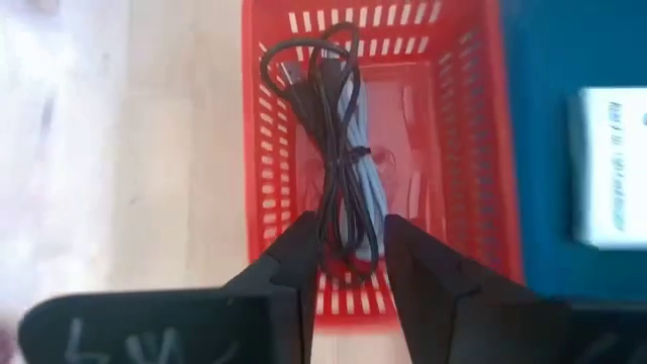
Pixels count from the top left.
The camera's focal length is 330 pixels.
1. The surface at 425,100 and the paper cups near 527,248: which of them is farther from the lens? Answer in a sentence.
No paper cups in view, so I can't say.
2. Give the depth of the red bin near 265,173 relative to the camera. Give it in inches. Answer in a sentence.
It's 6.2 inches away.
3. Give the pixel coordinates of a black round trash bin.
The camera can't see the black round trash bin from here.
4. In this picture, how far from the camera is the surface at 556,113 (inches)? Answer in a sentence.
It's roughly 8.0 inches from the lens.
